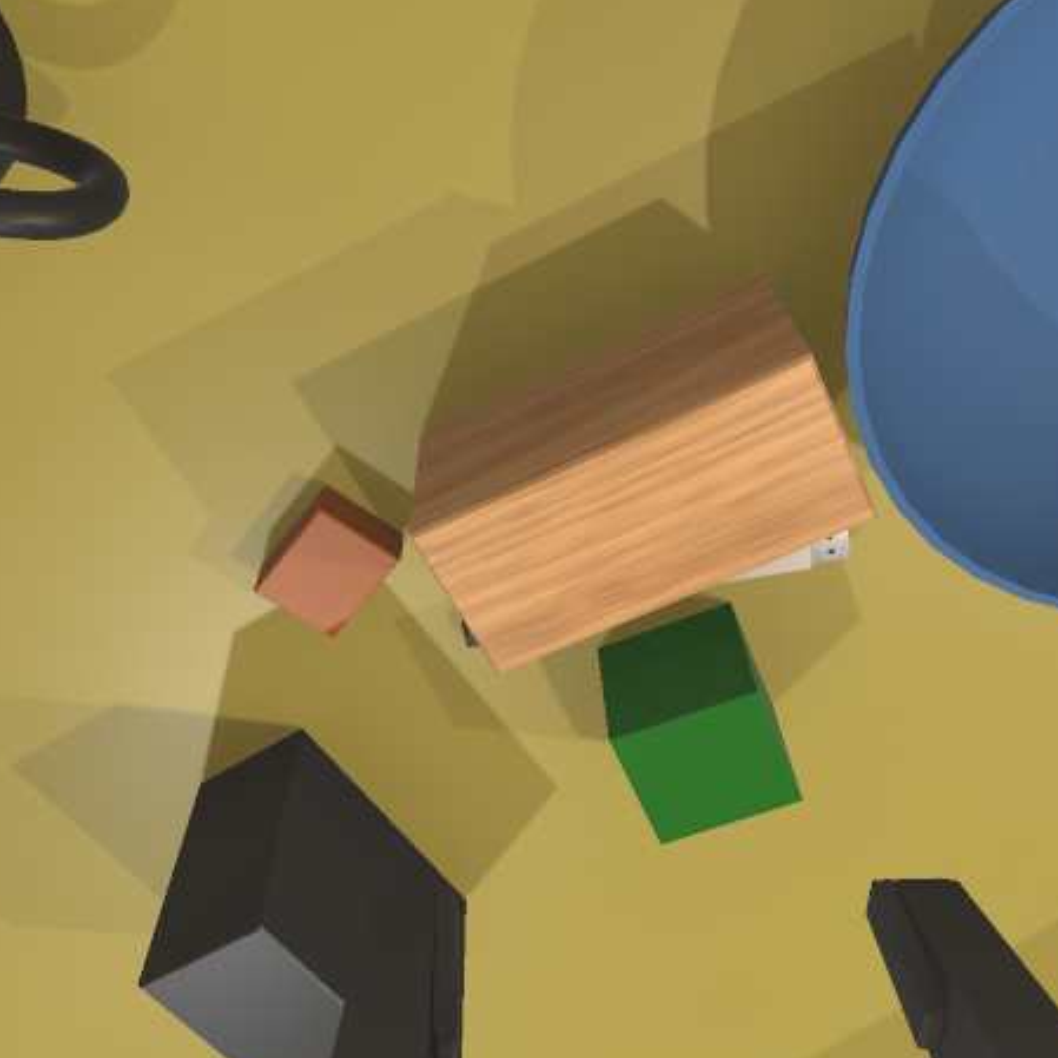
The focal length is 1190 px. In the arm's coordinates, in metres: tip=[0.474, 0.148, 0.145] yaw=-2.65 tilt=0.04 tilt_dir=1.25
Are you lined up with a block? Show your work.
Block: pixel (635, 477)
Where the gripper would land: (560, 243)
Offset right in the image ≈ 0.015 m
Offset up in the image ≈ -0.039 m
Image right, in the arm's axes = (cos(yaw), sin(yaw)) = (cos(-2.65), sin(-2.65)) = (-0.882, -0.472)
Image up, in the arm's axes = (-sin(yaw), cos(yaw)) = (0.472, -0.882)
Move = offset right × image right + offset up × image up = 0.015 × (-0.882, -0.472) + (-0.039) × (0.472, -0.882) = (-0.032, 0.027) m
New position = tip + move = (0.474, 0.148) + (-0.032, 0.027) = (0.442, 0.175) m
Length of the move = √((-0.032)² + 0.027²) = 0.042 m
Lined up (within 0.02 m)? 0.042 ≥ 0.02, so no
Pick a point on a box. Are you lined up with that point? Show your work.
Box: pixel (283, 917)
Where the gripper would land: (560, 243)
Offset right in the image ≈ -0.079 m
Offset up in the image ≈ -0.170 m
Image right, in the arm's axes = (cos(yaw), sin(yaw)) = (cos(-2.65), sin(-2.65)) = (-0.882, -0.472)
Image up, in the arm's axes = (-sin(yaw), cos(yaw)) = (0.472, -0.882)
Move = offset right × image right + offset up × image up = -0.079 × (-0.882, -0.472) + (-0.170) × (0.472, -0.882) = (-0.011, 0.187) m
New position = tip + move = (0.474, 0.148) + (-0.011, 0.187) = (0.463, 0.335) m
Length of the move = √((-0.011)² + 0.187²) = 0.187 m
Lined up (within 0.02 m)? 0.187 ≥ 0.02, so no
